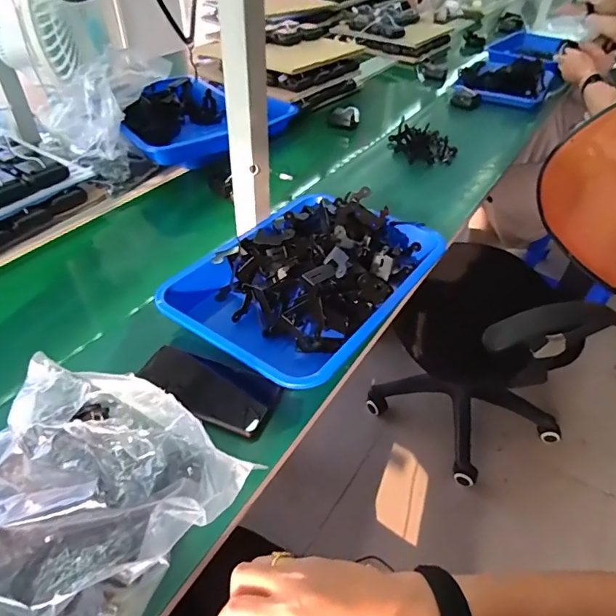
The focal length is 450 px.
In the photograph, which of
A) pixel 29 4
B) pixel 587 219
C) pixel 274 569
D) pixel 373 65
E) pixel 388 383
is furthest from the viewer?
pixel 373 65

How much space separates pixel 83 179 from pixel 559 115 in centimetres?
163.2

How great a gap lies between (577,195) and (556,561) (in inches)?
36.58

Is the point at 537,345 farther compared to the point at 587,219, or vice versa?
the point at 587,219

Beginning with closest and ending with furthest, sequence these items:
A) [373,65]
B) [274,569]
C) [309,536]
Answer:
[274,569]
[309,536]
[373,65]

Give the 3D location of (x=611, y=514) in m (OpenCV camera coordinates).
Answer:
(0.803, 0.547, 1.198)

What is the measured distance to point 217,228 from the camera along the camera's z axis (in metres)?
0.99

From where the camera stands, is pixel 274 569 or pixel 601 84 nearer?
pixel 274 569

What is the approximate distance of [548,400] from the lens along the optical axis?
4.440ft

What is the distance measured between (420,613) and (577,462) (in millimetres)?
1213

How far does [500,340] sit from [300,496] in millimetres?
729

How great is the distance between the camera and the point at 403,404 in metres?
1.35

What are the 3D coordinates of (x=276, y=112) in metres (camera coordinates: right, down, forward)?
(-0.077, -0.476, 1.104)

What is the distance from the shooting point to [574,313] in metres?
0.85

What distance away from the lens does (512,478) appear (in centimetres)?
125.3

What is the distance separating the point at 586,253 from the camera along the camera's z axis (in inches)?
42.51

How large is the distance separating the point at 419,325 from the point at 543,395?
57.2 centimetres

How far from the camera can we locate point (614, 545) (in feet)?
3.80

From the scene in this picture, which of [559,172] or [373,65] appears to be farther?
[373,65]

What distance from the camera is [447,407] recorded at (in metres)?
1.32

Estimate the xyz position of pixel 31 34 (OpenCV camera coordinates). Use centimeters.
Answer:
(-45.4, -44.9, 74.3)

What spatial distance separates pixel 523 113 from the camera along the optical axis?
1316mm

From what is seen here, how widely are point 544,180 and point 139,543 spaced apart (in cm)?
121.4
